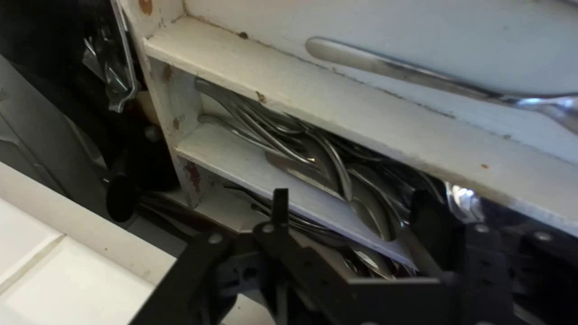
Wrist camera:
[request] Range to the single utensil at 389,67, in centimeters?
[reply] around 15.9 cm
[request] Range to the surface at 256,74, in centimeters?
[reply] around 16.8 cm
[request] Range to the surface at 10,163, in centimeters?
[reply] around 27.2 cm
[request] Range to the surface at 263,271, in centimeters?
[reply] around 11.8 cm
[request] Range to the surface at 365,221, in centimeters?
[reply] around 20.9 cm
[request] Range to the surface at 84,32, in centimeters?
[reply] around 17.7 cm
